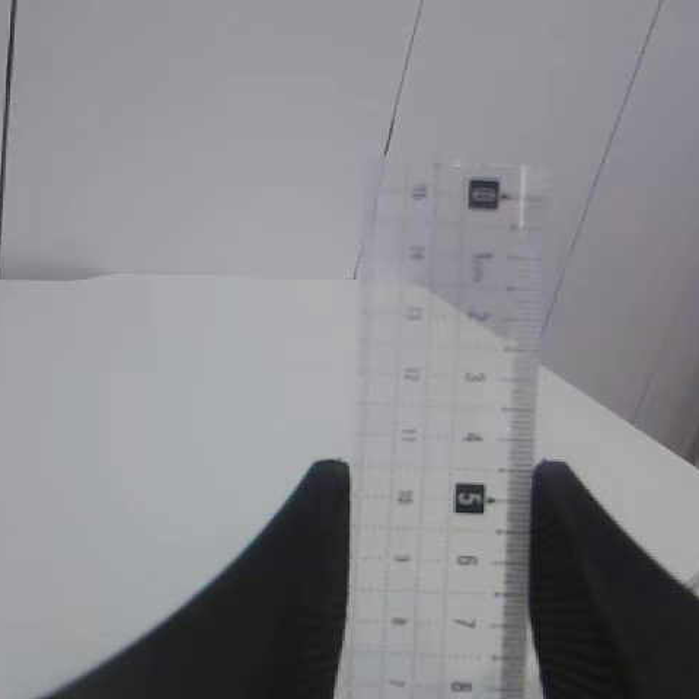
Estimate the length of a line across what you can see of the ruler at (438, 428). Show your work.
Actual size ≈ 2.8 cm
Endpoints: (359, 425), (532, 433)
Apparent size = √((532 - 359)² + (433 - 425)²) = 173 px
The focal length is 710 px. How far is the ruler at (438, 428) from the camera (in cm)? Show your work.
Distance from the camera = focal length · actual size / apparent size = 710 · 2.8 / 173 = 11.5 cm
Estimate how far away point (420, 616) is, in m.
0.12
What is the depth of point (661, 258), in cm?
131.1
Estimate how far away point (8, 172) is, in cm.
65.0
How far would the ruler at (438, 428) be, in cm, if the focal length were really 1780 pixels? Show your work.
Distance from the camera = focal length · actual size / apparent size = 1780 · 2.8 / 173 = 28.8 cm
